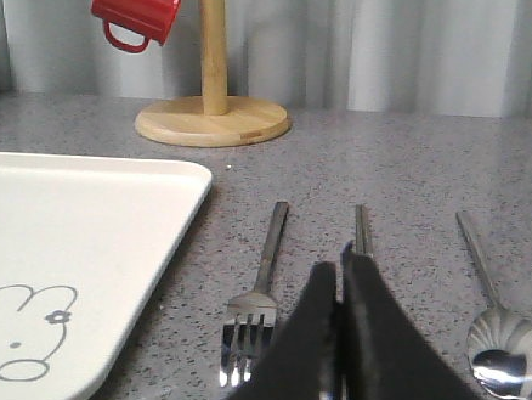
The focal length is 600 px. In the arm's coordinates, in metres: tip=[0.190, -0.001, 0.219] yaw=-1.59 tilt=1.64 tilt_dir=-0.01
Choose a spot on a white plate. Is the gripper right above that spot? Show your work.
White plate: at (62, 242)
Where the gripper would land: below the image
Error right in the image ≈ -0.164 m
Error up in the image ≈ 0.221 m
Image right, in the arm's axes = (cos(yaw), sin(yaw)) = (cos(-1.59), sin(-1.59)) = (-0.019, -1.000)
Image up, in the arm's axes = (-sin(yaw), cos(yaw)) = (1.000, -0.019)
Move = error right × image right + error up × image up = -0.164 × (-0.019, -1.000) + 0.221 × (1.000, -0.019) = (0.224, 0.160) m
New position = tip + move = (0.190, -0.001) + (0.224, 0.160) = (0.414, 0.159) m
Length of the move = √(0.224² + 0.160²) = 0.275 m
Lined up (within 0.02 m)? 0.275 ≥ 0.02, so no
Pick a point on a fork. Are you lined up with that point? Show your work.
Fork: at (252, 311)
Where the gripper would land: below the image
Error right in the image ≈ -0.041 m
Error up in the image ≈ 0.142 m
Image right, in the arm's axes = (cos(yaw), sin(yaw)) = (cos(-1.59), sin(-1.59)) = (-0.019, -1.000)
Image up, in the arm's axes = (-sin(yaw), cos(yaw)) = (1.000, -0.019)
Move = error right × image right + error up × image up = -0.041 × (-0.019, -1.000) + 0.142 × (1.000, -0.019) = (0.143, 0.038) m
New position = tip + move = (0.190, -0.001) + (0.143, 0.038) = (0.333, 0.037) m
Length of the move = √(0.143² + 0.038²) = 0.148 m
Lined up (within 0.02 m)? 0.148 ≥ 0.02, so no
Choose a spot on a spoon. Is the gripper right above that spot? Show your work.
Spoon: at (510, 358)
Where the gripper would land: below the image
Error right in the image ≈ 0.078 m
Error up in the image ≈ 0.131 m
Image right, in the arm's axes = (cos(yaw), sin(yaw)) = (cos(-1.59), sin(-1.59)) = (-0.019, -1.000)
Image up, in the arm's axes = (-sin(yaw), cos(yaw)) = (1.000, -0.019)
Move = error right × image right + error up × image up = 0.078 × (-0.019, -1.000) + 0.131 × (1.000, -0.019) = (0.130, -0.080) m
New position = tip + move = (0.190, -0.001) + (0.130, -0.080) = (0.320, -0.081) m
Length of the move = √(0.130² + (-0.080)²) = 0.153 m
Lined up (within 0.02 m)? 0.153 ≥ 0.02, so no
